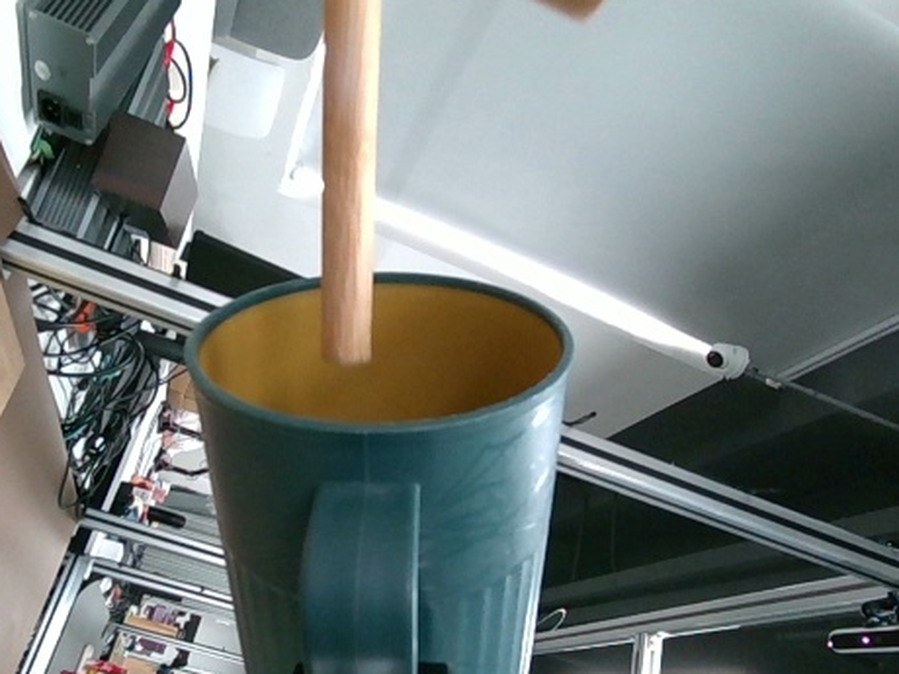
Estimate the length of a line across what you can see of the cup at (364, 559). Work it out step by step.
Physical size: about 6.4 cm
Opposite edges: (232, 586), (546, 524)
Apparent size = sqrt((546 - 232)^2 + (586 - 524)^2) = 320 px
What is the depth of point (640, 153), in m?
2.679
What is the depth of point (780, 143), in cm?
252.3
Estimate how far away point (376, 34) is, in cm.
13.3
